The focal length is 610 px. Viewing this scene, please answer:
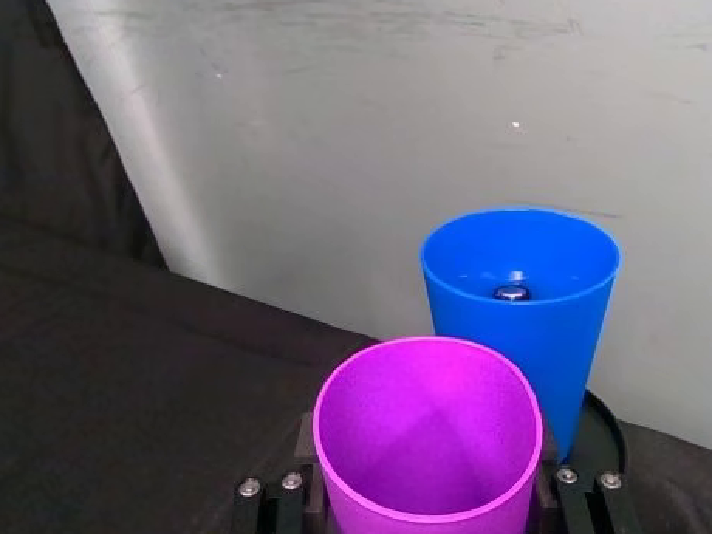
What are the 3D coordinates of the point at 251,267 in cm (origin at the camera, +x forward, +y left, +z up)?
(101.1, 17.1, 0.1)

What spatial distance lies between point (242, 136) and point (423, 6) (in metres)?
0.342

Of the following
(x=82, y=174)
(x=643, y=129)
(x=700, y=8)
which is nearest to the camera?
(x=700, y=8)

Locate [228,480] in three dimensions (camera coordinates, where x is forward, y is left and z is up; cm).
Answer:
(36.0, 7.3, -12.3)

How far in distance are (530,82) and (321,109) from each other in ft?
0.863

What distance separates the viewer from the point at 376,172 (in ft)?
2.418

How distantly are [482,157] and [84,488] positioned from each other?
472 millimetres

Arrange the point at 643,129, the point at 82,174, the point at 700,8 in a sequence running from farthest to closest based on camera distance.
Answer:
the point at 82,174 > the point at 643,129 > the point at 700,8

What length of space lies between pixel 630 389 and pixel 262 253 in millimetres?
562

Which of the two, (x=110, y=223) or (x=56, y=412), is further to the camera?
(x=110, y=223)

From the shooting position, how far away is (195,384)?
0.427 metres

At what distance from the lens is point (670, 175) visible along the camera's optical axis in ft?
1.785

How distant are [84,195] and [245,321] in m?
0.506

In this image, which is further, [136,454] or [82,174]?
[82,174]

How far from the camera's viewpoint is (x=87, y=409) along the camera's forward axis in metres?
0.422

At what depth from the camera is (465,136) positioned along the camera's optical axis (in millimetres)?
641

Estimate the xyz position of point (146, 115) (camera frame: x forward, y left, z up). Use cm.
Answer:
(91.5, 31.5, 22.9)

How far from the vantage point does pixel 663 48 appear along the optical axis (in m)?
0.487

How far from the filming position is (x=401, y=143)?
69.1 centimetres

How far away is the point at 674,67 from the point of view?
49.1 cm

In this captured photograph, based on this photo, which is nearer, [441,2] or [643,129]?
[643,129]

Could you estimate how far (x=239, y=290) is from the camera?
1076 millimetres

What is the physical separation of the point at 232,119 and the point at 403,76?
28.5 centimetres
